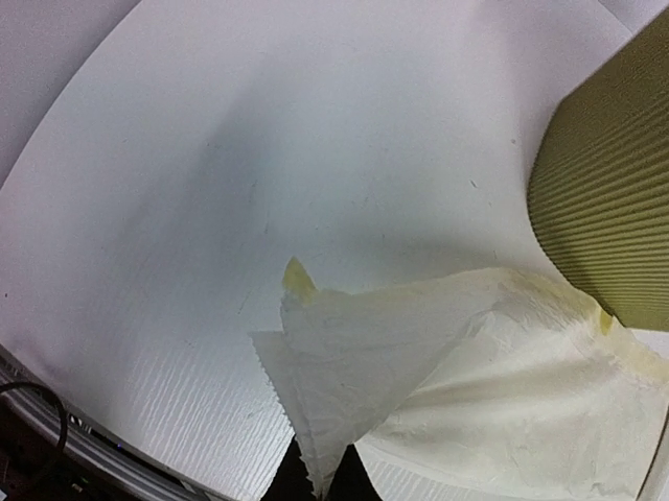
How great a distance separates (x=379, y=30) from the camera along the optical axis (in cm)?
25.6

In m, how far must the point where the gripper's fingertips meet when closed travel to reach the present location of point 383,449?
0.152

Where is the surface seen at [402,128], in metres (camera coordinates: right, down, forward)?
(0.056, -0.083, 0.243)

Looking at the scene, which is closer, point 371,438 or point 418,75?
point 371,438

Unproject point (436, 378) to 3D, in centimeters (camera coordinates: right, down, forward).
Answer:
(7.6, 9.2, 22.4)

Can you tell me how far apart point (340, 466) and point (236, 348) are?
153mm

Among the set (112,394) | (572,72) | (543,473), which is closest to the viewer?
(112,394)

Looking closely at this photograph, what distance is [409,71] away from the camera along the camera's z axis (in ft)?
0.828

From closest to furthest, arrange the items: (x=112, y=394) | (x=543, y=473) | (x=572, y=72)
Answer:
(x=112, y=394) → (x=543, y=473) → (x=572, y=72)

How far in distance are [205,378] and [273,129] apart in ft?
0.548

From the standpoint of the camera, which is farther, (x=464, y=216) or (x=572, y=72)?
(x=572, y=72)

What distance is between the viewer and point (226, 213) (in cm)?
21.8

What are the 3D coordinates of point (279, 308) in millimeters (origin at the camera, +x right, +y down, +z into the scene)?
(-28, 39, 214)

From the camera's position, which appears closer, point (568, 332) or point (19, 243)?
point (19, 243)

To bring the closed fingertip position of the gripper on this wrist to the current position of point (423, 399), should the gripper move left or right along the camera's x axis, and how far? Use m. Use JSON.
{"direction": "right", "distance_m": 0.067}

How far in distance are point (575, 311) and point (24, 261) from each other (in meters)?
0.422

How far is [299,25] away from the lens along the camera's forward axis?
0.809 ft

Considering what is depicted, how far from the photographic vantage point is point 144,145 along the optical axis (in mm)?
217

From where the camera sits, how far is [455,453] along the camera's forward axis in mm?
213

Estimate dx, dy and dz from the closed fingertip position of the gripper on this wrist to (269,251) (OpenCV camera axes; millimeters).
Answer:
(-34, -49, 124)

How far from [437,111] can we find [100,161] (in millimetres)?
250

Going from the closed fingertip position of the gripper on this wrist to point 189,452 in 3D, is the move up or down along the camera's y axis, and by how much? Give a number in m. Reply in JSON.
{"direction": "down", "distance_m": 0.081}

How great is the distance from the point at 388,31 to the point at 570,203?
0.196 m

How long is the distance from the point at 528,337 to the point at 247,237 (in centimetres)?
21.2

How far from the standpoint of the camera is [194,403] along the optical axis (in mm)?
197

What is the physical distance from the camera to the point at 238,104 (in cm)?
23.0

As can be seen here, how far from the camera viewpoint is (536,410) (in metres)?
0.228
